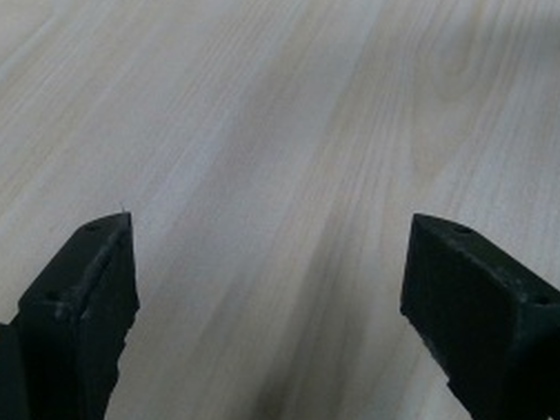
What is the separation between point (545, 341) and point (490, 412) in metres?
0.014

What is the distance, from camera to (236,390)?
126mm

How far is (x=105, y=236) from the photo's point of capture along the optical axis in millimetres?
85

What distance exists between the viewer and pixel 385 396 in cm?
13.0

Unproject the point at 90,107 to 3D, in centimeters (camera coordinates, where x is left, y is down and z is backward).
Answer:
(6.9, -3.7, -16.9)

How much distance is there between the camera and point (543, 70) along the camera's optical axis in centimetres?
19.9

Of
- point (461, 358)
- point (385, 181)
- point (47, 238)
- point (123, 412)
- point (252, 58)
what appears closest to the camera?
point (461, 358)

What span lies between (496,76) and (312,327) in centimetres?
12.6

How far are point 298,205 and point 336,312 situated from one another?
0.036 m

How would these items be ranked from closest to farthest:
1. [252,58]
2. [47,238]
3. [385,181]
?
[47,238] < [385,181] < [252,58]

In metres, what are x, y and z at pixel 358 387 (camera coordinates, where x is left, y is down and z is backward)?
(-0.021, 0.048, -0.131)

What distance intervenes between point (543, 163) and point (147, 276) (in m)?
0.138

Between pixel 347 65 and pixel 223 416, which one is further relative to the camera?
pixel 347 65

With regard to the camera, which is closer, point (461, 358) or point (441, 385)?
point (461, 358)

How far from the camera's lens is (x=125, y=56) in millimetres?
183

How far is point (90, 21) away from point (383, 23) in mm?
121

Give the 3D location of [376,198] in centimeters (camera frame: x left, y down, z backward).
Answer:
(-3.1, -0.4, -16.1)

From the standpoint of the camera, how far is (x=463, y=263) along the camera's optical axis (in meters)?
0.085

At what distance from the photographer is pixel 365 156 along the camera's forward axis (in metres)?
0.169

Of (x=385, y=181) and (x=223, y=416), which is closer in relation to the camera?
(x=223, y=416)

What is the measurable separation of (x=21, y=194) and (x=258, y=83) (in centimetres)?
9.3

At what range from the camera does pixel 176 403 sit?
123mm

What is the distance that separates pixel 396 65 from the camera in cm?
19.3
